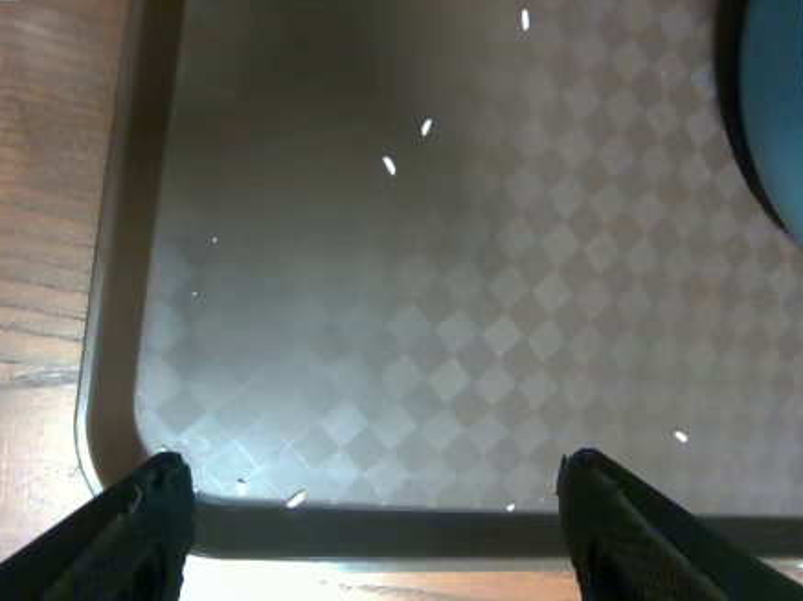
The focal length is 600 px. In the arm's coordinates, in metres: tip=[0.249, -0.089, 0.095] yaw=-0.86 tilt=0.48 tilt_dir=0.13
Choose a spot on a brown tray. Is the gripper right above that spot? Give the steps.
Brown tray: at (484, 304)
Where the gripper would land: (282, 357)
Offset right in the image ≈ 0.070 m
Offset up in the image ≈ 0.017 m
Image right, in the arm's axes = (cos(yaw), sin(yaw)) = (cos(-0.86), sin(-0.86)) = (0.652, -0.758)
Image up, in the arm's axes = (-sin(yaw), cos(yaw)) = (0.758, 0.652)
Move = offset right · image right + offset up · image up = 0.070 · (0.652, -0.758) + 0.017 · (0.758, 0.652) = (0.059, -0.042) m
New position = tip + move = (0.249, -0.089) + (0.059, -0.042) = (0.308, -0.131) m
Distance to move = √(0.059² + (-0.042)²) = 0.072 m
Lined up (within 0.02 m)? 0.072 ≥ 0.02, so no
